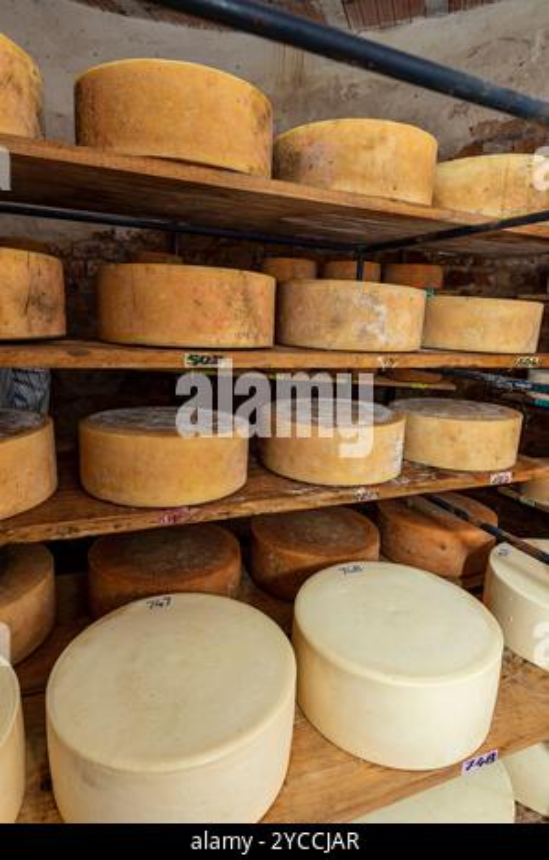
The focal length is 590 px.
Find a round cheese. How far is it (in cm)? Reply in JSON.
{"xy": [172, 714], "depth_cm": 81.0}
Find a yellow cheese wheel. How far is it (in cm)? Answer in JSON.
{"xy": [176, 114], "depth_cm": 84.5}
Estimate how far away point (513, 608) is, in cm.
120.4
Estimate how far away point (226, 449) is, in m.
1.020
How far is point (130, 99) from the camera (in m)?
0.843
